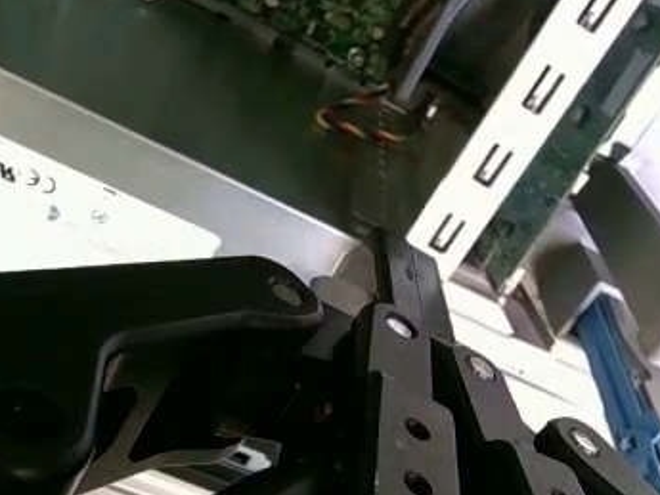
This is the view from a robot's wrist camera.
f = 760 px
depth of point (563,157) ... 11.8 inches
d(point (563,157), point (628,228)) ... 1.9 inches
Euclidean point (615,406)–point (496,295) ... 2.8 inches
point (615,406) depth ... 12.2 inches
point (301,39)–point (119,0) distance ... 3.2 inches
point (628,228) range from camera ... 12.5 inches
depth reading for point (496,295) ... 12.1 inches
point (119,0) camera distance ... 11.4 inches
